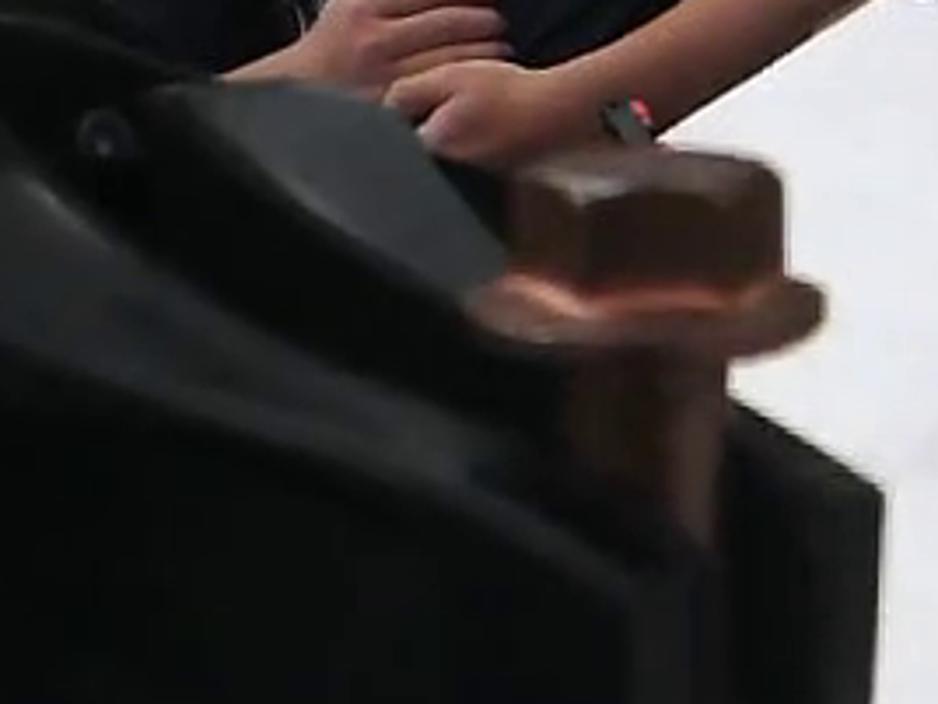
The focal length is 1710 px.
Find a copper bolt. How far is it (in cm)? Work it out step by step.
Position in the image: (649, 281)
Opposite edges: (570, 451), (715, 155)
Size in pixels = sqrt((715 - 570)^2 + (451 - 155)^2) = 330 px
Actual size: about 1.8 cm
Distance = focal length * actual size / size in pixels = 1710 * 1.8 / 330 = 9.3 cm
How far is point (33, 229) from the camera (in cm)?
11.1
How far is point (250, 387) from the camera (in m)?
0.103
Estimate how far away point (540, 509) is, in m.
0.095
